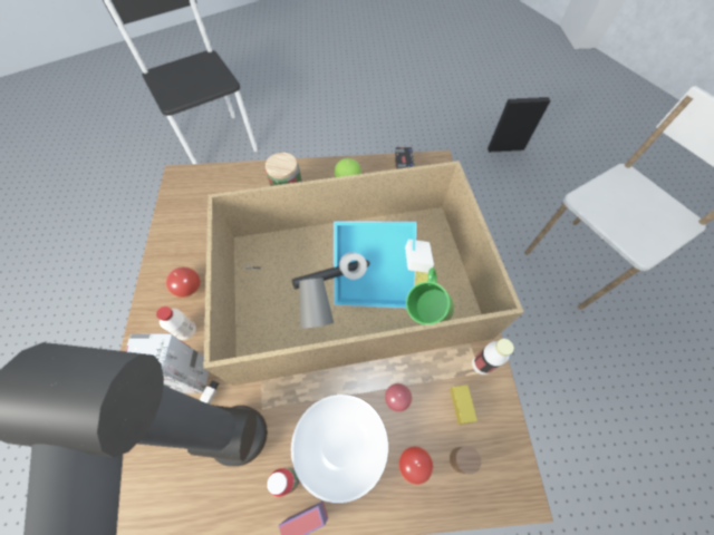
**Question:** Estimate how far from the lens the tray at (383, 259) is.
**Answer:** 32.9 inches, roughly.

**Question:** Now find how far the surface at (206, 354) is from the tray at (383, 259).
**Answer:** Somewhere around 16.7 inches.

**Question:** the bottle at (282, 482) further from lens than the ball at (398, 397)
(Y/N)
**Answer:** N

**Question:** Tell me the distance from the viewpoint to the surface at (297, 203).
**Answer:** Depth: 35.0 inches.

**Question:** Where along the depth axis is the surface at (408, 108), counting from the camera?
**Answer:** Approximately 100.5 inches.

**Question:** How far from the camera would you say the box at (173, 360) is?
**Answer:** The camera is 25.3 inches from the box at (173, 360).

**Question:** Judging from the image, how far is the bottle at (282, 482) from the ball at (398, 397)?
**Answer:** That's roughly 10.2 inches.

